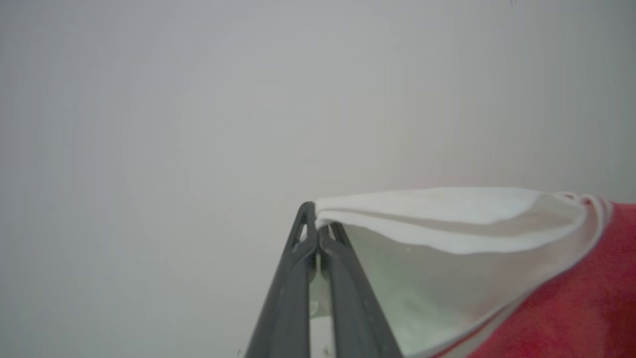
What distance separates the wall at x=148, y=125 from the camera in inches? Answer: That's 13.4 in.
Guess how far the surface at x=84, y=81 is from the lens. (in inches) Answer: About 12.5 in.
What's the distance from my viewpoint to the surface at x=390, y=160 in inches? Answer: Depth: 15.4 in.
